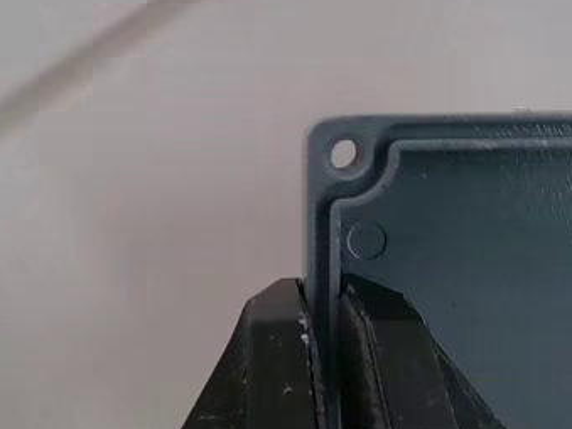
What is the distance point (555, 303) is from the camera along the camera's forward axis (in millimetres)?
103

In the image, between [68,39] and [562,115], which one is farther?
[68,39]

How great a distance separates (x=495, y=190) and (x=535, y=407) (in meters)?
0.036

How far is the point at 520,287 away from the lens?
103 millimetres

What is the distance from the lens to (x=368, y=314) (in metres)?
0.082

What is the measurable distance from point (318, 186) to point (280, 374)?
0.086ft

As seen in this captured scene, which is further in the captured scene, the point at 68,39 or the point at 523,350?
the point at 68,39

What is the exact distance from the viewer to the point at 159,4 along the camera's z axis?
189mm

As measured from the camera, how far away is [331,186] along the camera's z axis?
8.5 cm

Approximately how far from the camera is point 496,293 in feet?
0.340

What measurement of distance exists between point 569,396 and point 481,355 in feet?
0.050

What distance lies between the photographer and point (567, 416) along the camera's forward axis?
0.105 meters

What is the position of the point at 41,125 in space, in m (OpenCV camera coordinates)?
(-0.068, -0.025, 0.184)

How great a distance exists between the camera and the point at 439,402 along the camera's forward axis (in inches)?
2.67

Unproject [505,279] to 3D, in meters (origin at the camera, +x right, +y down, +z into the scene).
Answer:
(0.033, 0.010, 0.103)

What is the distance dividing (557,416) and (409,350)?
0.149 feet

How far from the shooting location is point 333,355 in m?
0.088

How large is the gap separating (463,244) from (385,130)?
0.090ft

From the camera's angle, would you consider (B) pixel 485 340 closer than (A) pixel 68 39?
Yes

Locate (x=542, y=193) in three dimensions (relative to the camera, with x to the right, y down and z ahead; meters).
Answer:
(0.037, -0.003, 0.099)

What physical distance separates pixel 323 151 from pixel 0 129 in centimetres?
13.2
